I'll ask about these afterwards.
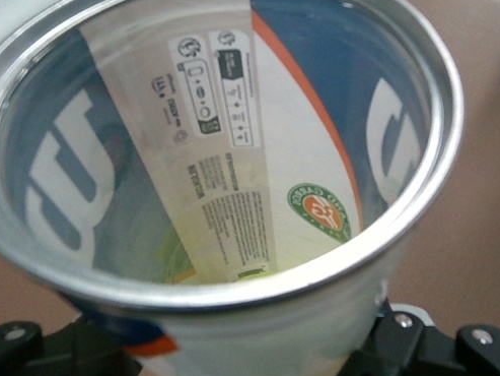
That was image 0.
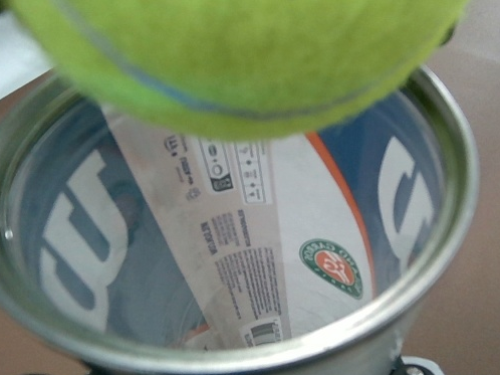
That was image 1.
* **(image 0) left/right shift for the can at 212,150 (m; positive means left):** 0.02
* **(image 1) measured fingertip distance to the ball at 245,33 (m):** 0.14
